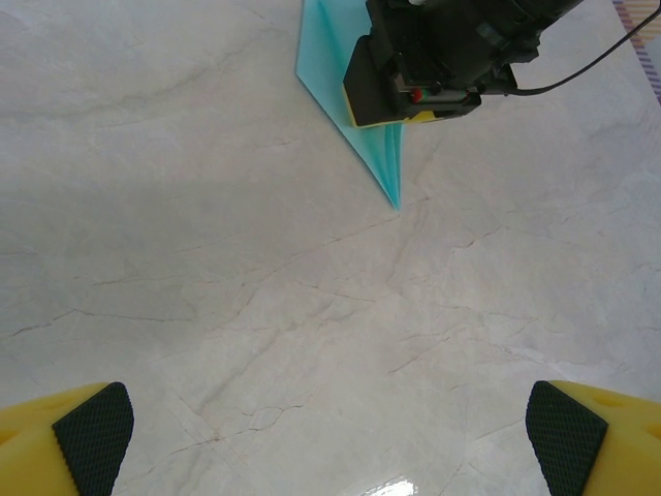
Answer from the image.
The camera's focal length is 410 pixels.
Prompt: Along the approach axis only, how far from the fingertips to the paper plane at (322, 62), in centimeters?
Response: That'd be 30.0 cm.

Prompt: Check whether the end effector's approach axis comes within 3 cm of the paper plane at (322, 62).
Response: no

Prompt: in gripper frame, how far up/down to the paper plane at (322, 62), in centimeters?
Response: Shift 6.5 cm up.

